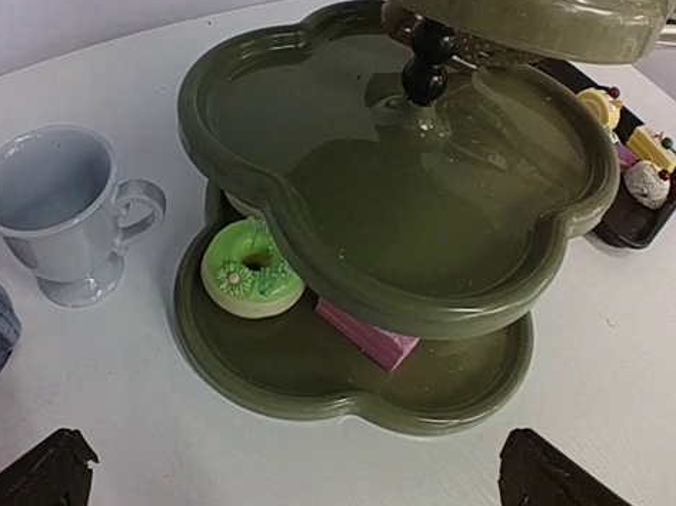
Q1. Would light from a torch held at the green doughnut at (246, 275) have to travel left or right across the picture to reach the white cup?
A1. Left.

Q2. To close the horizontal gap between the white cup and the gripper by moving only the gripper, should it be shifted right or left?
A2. Left.

